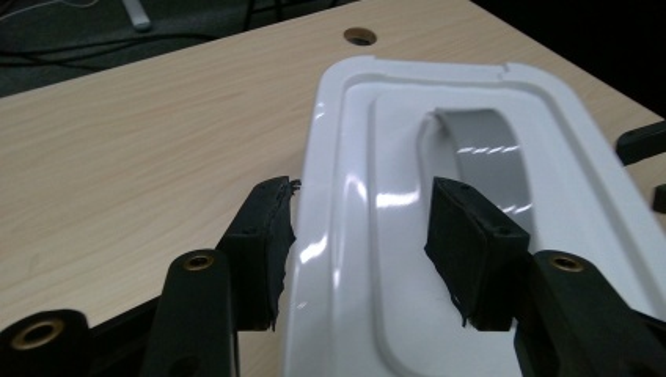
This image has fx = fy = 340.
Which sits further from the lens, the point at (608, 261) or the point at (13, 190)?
the point at (13, 190)

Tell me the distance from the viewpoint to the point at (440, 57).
about 49 cm

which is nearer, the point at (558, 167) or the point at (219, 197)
the point at (558, 167)

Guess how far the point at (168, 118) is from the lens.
about 37 cm

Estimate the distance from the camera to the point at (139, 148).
about 34 cm

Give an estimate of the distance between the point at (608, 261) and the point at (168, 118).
about 39 cm

